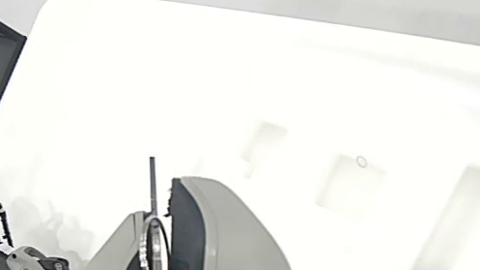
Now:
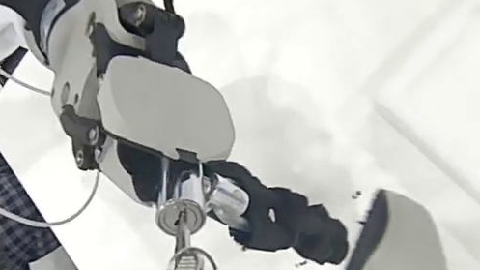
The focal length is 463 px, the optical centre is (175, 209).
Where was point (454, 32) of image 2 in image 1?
[208, 148]
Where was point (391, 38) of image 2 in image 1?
[180, 163]
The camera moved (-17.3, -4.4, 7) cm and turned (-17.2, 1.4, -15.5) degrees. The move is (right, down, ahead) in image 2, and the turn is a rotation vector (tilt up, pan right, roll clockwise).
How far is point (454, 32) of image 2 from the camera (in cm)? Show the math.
In image 1: (208, 148)
Lens distortion: too large to triangulate
Depth by eye ≈ 36.6 cm
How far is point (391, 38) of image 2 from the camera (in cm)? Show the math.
In image 1: (180, 163)
Lens distortion: too large to triangulate
Depth by eye ≈ 41.8 cm
